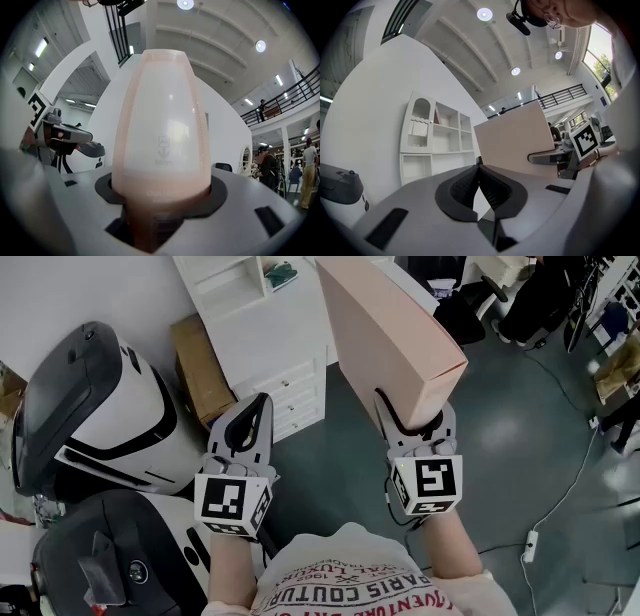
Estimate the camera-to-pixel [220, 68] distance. 8.8 feet
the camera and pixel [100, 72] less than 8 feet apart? Yep
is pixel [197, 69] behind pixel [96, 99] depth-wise Yep
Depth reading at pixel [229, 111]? 4.7 feet
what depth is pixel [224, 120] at 4.4 feet
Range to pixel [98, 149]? 2.2 feet
